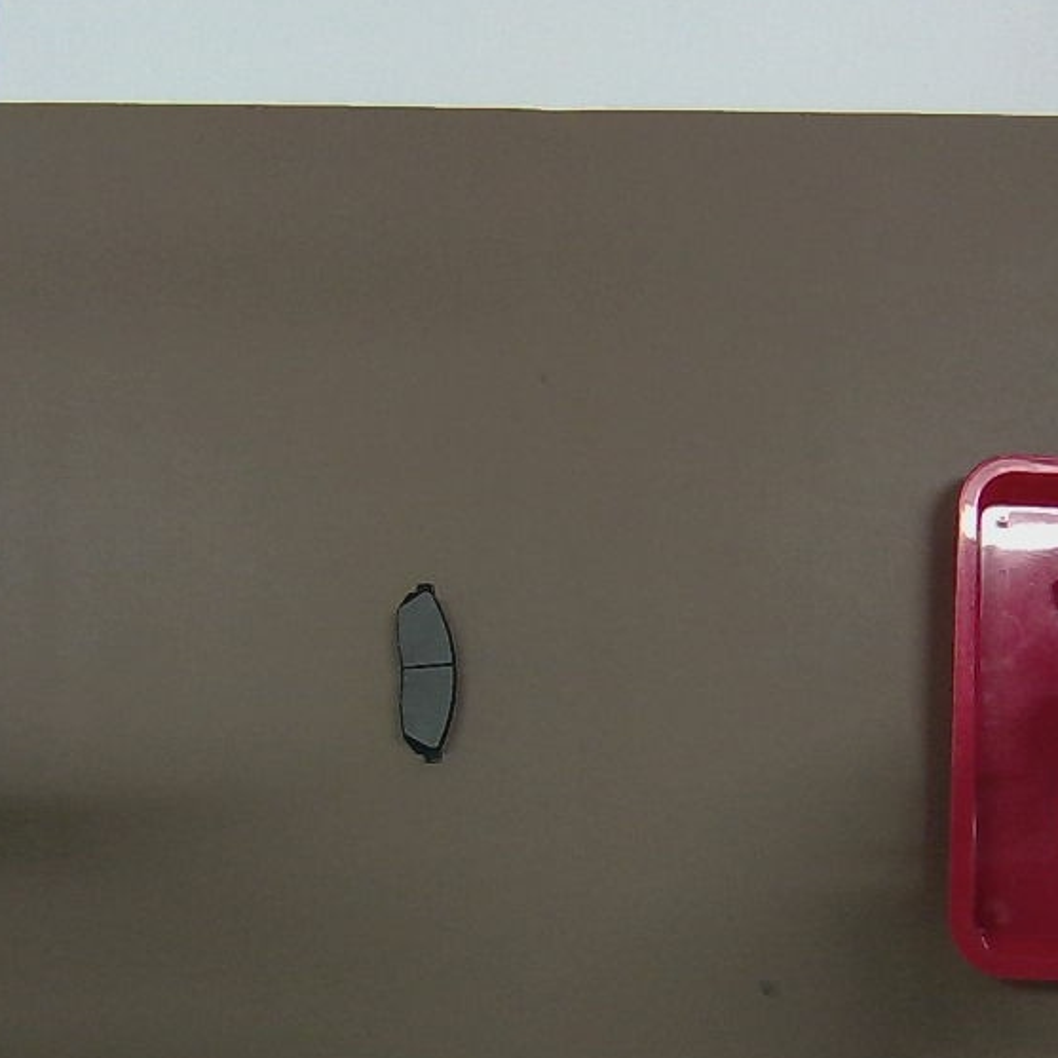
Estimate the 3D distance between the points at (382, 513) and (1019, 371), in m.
0.440
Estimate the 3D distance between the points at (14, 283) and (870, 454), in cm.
59.1
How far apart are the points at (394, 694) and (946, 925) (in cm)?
38.5
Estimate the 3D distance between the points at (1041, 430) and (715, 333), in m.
0.230
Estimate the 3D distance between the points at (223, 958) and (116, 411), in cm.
37.2
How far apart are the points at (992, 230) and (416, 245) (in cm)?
39.2
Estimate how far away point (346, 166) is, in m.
0.888
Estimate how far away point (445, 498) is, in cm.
87.3
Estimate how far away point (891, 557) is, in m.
0.868
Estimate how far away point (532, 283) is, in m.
0.886
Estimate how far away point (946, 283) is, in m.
0.886
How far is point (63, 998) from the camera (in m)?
0.833
